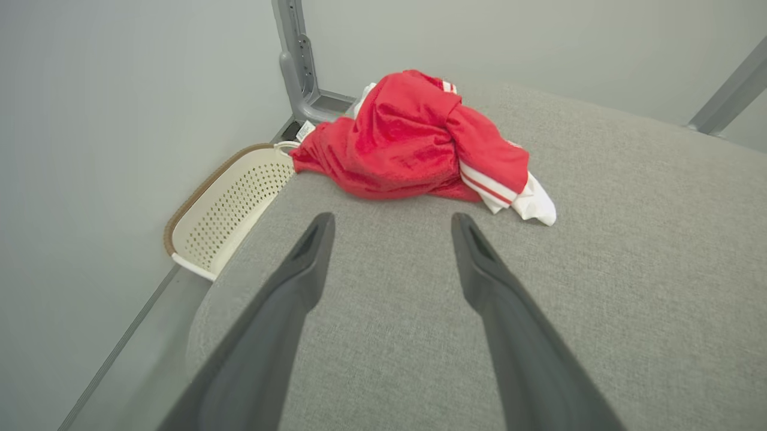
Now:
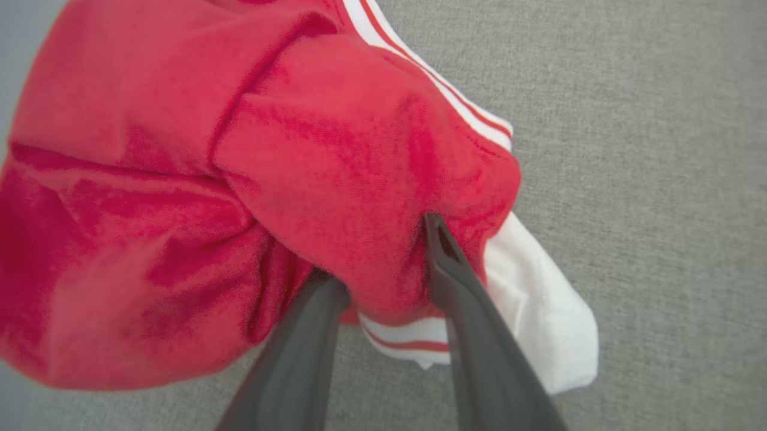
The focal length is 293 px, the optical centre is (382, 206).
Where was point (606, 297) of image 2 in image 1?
[557, 202]
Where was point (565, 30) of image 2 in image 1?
[539, 126]
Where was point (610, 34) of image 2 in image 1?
[557, 130]
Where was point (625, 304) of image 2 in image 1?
[564, 205]
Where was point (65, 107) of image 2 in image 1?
[394, 102]
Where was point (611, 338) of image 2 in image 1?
[560, 213]
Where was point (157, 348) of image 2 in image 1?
[416, 171]
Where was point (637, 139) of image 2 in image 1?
[567, 161]
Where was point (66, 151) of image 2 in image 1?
[393, 113]
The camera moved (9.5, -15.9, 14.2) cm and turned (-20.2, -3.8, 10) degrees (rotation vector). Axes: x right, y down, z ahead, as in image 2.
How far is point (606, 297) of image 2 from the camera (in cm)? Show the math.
In image 1: (557, 202)
Lens distortion: small
With the camera's turn undone = (557, 202) rotated by (20.2, 3.8, -10) degrees = (589, 53)
Parallax in y = 53 - 297 = -244 px
Pixels from centre = 53 - 206 = -153 px
Depth = (focal length * move down - pixels from centre * move ahead) / parallax = (293 * (-15.9) - (-153) * 14.2) / (-244) = (-4658.7 - (-2172.6)) / (-244) = -2486.1 / (-244) = 10.2 cm
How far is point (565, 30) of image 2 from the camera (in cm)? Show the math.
In image 1: (539, 126)
Lens distortion: small
With the camera's turn undone = (539, 126) rotated by (20.2, 3.8, -10) degrees = (571, -47)
Parallax in y = -47 - 30 = -77 px
Pixels from centre = -47 - 206 = -253 px
Depth = (focal length * move down - pixels from centre * move ahead) / parallax = (293 * (-15.9) - (-253) * 14.2) / (-77) = (-4658.7 - (-3592.6)) / (-77) = -1066.1 / (-77) = 13.8 cm
